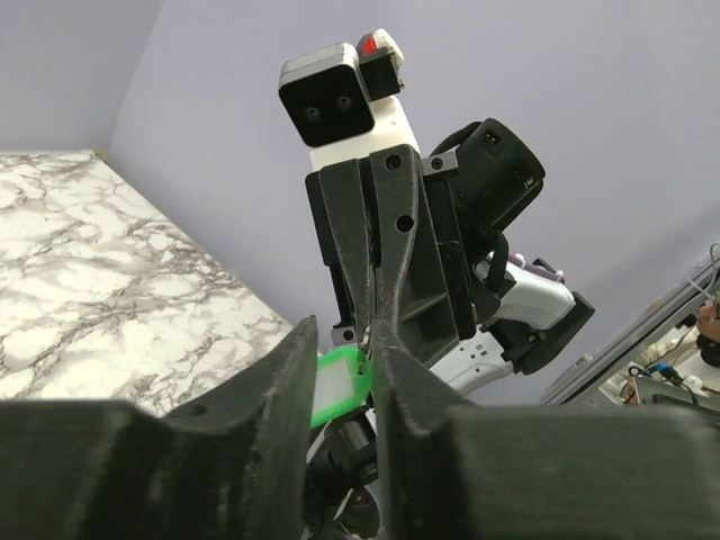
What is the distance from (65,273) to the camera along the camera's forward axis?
652 millimetres

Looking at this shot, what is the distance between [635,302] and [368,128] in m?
0.66

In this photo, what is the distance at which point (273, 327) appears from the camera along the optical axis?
845 mm

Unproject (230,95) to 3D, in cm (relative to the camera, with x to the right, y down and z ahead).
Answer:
(-25.6, -34.8, 84.4)

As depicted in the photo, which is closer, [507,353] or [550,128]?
[507,353]

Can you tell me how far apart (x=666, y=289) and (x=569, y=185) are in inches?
8.86

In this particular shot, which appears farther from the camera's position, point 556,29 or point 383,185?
point 556,29

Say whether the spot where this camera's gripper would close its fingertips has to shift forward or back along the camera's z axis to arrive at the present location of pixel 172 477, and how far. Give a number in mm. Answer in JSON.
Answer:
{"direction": "back", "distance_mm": 107}

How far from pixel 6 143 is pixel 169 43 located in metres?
0.34

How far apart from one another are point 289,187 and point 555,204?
0.48m

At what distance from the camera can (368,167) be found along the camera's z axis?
0.716ft

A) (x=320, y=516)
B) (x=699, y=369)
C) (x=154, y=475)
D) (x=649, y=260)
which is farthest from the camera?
(x=699, y=369)

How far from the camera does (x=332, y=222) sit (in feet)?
0.69

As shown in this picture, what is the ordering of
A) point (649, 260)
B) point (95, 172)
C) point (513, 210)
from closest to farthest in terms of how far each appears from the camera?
point (513, 210) → point (649, 260) → point (95, 172)

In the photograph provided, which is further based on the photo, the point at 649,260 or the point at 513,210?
the point at 649,260

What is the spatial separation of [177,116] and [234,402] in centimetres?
95.3

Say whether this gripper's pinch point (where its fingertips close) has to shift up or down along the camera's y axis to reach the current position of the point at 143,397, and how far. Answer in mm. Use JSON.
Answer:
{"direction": "down", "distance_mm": 143}

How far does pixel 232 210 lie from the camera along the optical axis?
91.2 centimetres

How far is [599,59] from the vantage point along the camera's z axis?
63.6cm

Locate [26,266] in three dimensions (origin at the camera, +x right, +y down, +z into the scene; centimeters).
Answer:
(-48.0, -1.3, 62.1)

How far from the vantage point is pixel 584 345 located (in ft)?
2.48

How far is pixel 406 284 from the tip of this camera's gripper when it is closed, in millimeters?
67

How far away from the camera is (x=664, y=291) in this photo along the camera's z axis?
69.2cm

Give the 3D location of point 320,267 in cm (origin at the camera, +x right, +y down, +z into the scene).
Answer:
(-8.6, -1.6, 88.2)

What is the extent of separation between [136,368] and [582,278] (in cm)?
69.9

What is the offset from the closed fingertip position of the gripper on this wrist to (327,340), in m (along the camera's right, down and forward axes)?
(-0.067, 0.116, 0.770)

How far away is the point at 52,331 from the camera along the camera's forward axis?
571 mm
